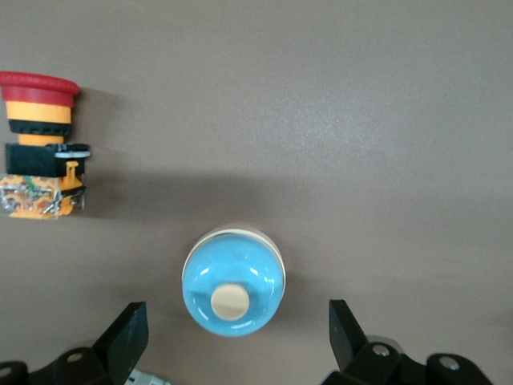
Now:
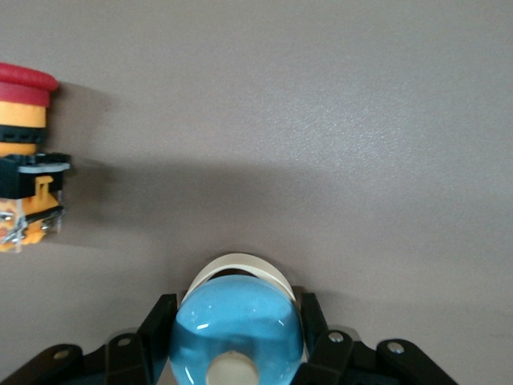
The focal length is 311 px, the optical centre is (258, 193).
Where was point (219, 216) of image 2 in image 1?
[210, 189]
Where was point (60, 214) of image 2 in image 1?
[83, 193]
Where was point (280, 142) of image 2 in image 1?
[256, 128]
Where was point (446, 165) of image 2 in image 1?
[389, 142]
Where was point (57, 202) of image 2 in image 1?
[81, 183]
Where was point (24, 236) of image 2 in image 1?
[59, 207]
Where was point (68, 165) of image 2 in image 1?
[89, 153]
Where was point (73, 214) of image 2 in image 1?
[92, 194]
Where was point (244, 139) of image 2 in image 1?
[228, 127]
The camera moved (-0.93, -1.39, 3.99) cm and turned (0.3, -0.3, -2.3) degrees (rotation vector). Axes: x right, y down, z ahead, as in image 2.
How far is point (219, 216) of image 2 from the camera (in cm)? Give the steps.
Same point in image 1: (210, 189)
Lens distortion: small
With the camera's turn undone = (210, 189) rotated by (-0.3, 0.3, 2.3) degrees = (212, 189)
Shift in y = 189 - 216 = -27 px
Pixels from centre = 189 - 193 = -4 px
Depth = (focal length × move down - pixels from centre × move ahead) / shift = (311 × (-1.39) - (-4) × 3.99) / (-27) = (-432.29 - (-15.96)) / (-27) = -416.33 / (-27) = 15.4 cm
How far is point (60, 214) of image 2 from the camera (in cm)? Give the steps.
Same point in image 1: (83, 193)
Lens distortion: small
With the camera's turn undone = (83, 193) rotated by (-0.3, 0.3, 2.3) degrees = (85, 188)
Shift in y = 188 - 214 = -26 px
Pixels from centre = 188 - 193 = -5 px
Depth = (focal length × move down - pixels from centre × move ahead) / shift = (311 × (-1.39) - (-5) × 3.99) / (-26) = (-432.29 - (-19.95)) / (-26) = -412.34 / (-26) = 15.9 cm
